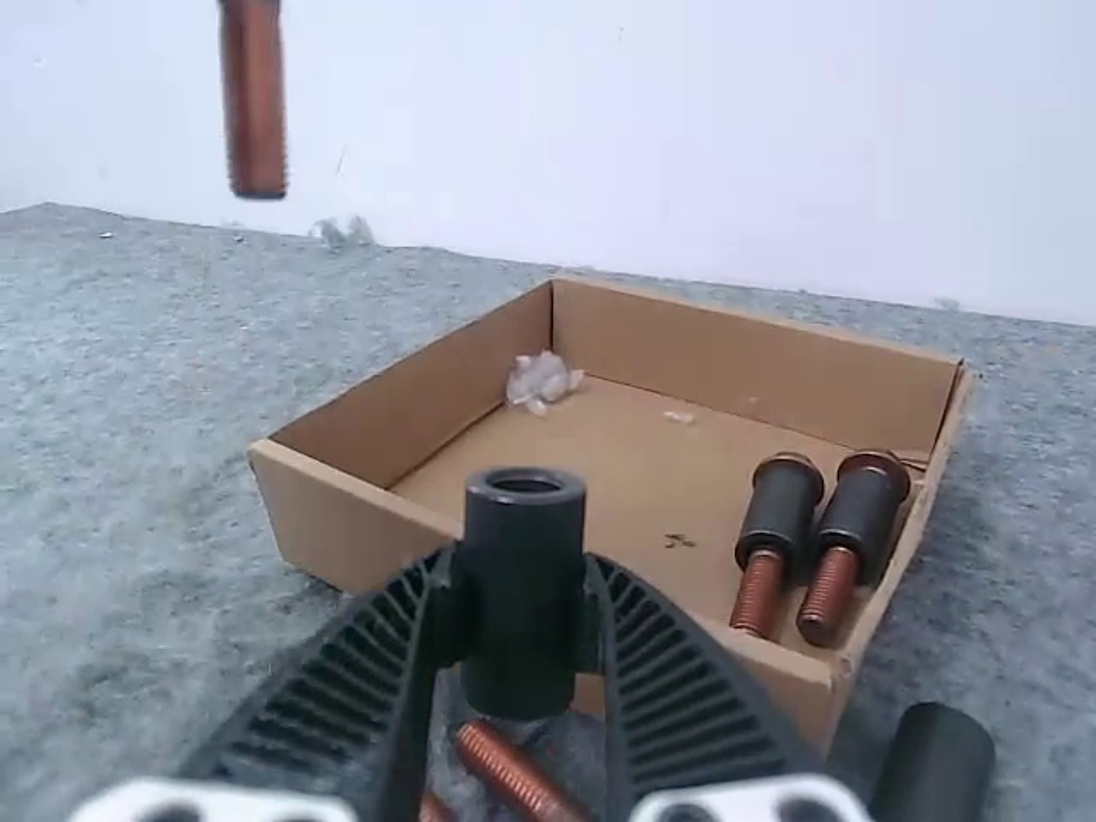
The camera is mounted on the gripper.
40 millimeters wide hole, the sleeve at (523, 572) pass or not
Yes.
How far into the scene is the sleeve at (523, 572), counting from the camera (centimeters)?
Approximately 11.7 centimeters.
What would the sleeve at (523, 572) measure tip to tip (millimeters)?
Approximately 40 millimeters.
